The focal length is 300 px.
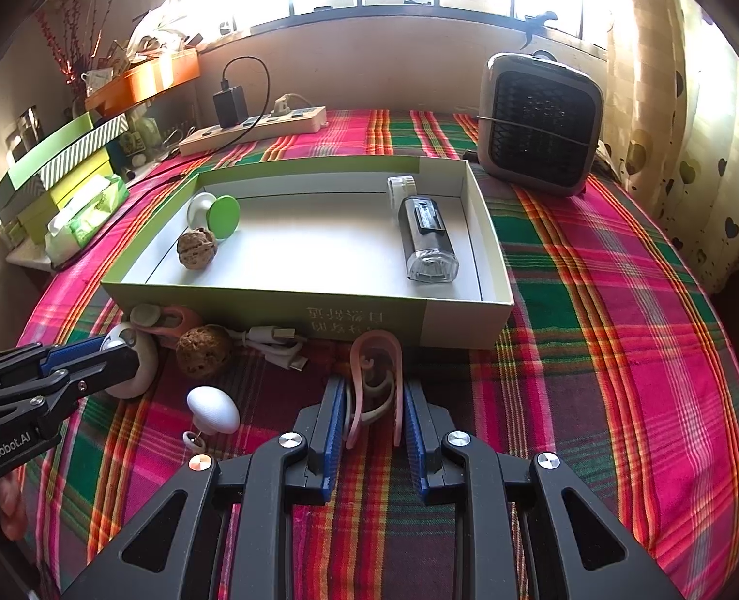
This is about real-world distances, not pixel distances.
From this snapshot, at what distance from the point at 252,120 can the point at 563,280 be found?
0.48 meters

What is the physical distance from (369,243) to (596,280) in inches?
6.50

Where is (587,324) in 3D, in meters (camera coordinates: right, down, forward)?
(0.132, 0.014, 0.144)

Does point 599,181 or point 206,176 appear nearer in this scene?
point 206,176

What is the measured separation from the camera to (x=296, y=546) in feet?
0.27

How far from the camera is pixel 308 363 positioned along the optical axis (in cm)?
13.8

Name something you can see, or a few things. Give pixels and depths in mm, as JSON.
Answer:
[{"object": "pink curved plastic clip", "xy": [374, 371], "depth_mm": 129}, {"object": "plaid-clothed tabletop", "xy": [613, 322], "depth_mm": 143}]

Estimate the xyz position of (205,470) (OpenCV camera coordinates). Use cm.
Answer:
(-4.3, 4.4, 6.0)

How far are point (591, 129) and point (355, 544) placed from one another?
12.77 inches

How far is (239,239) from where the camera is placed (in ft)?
0.68

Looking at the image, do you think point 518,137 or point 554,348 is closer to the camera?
point 554,348

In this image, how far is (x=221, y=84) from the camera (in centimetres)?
34.5

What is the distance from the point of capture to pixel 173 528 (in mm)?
45

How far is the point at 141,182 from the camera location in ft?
1.14

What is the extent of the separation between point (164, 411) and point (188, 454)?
0.03 meters

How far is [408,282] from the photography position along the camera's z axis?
169mm

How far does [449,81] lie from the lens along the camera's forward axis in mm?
422
